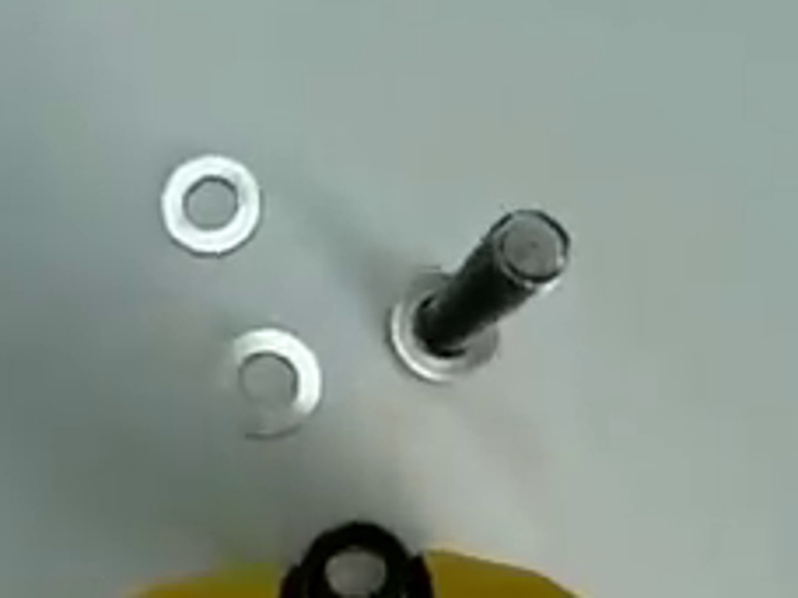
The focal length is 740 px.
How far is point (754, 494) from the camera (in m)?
0.125
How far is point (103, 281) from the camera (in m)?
0.136
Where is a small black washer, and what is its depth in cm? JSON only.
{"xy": [348, 540], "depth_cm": 12.2}
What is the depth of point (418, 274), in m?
0.137
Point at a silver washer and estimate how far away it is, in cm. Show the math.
Position in the image: (208, 239)
Endpoints: (162, 204), (260, 204)
Apparent span = 260 - 162 = 98 px
Real span: about 1.9 cm
Distance = focal length * real span / apparent span = 740 * 1.9 / 98 = 14.3 cm
